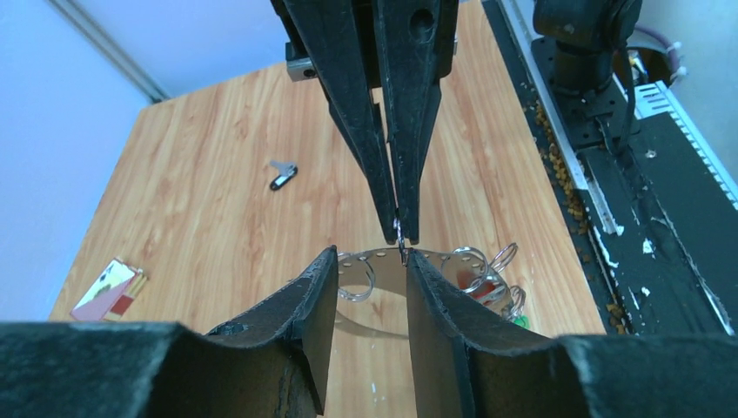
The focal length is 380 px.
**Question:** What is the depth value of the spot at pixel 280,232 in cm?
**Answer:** 48.9 centimeters

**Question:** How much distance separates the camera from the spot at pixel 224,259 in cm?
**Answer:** 49.5 centimeters

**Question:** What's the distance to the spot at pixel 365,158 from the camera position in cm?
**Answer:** 13.5 centimeters

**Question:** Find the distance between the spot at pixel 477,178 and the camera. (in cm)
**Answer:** 44.1 centimeters

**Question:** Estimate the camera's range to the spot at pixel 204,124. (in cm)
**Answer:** 67.7 centimeters

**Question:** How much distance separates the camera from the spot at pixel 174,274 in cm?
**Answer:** 50.8 centimeters

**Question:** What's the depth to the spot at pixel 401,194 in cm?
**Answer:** 13.9 centimeters

